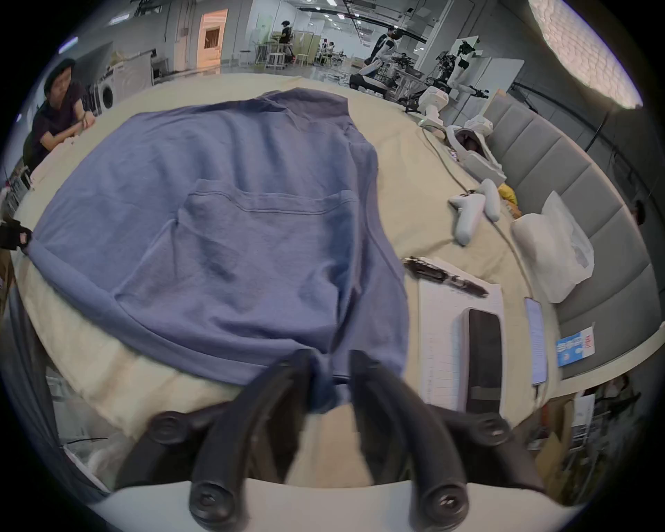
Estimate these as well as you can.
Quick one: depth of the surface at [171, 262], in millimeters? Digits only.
121
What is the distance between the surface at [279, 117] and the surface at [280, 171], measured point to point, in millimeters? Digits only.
151
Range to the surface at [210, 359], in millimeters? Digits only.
105
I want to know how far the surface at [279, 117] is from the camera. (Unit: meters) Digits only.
0.270
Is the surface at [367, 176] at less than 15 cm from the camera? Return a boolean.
false
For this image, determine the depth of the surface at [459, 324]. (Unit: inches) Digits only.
7.0
